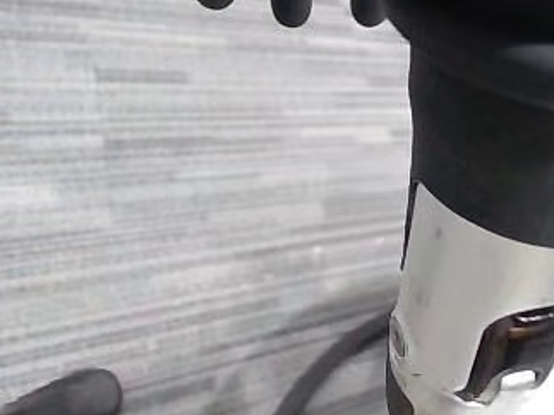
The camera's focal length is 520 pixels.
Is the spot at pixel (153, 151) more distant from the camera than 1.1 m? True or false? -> false
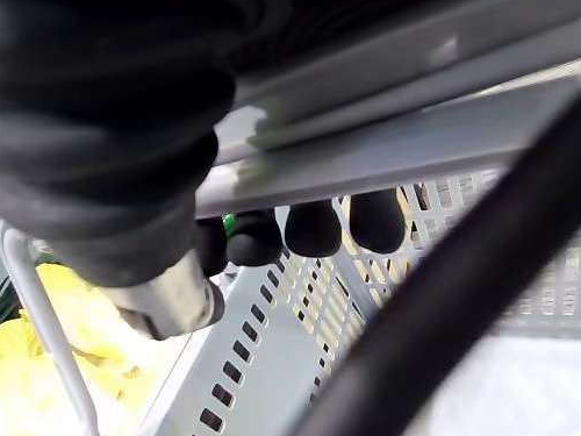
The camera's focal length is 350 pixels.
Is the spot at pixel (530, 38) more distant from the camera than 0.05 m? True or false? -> true
